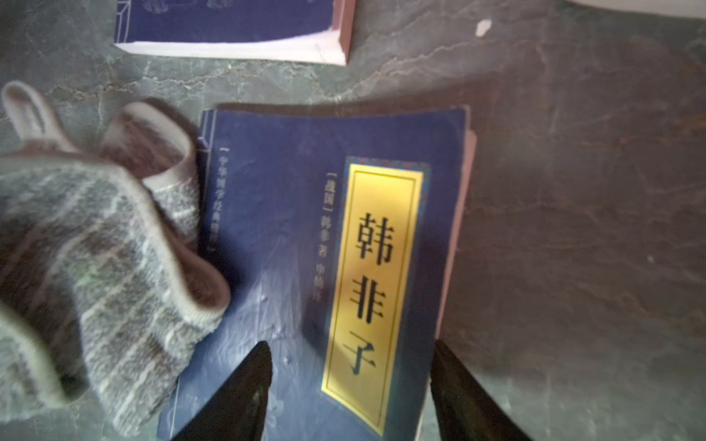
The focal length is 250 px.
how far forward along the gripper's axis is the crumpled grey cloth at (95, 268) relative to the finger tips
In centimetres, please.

Estimated 3.1 cm.

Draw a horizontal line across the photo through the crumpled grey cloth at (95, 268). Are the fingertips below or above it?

The fingertips appear below the crumpled grey cloth at (95, 268) in the photo.

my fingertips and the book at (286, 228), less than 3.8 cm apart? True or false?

false

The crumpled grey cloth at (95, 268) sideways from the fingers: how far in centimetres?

12.1 cm left to line up with the crumpled grey cloth at (95, 268).

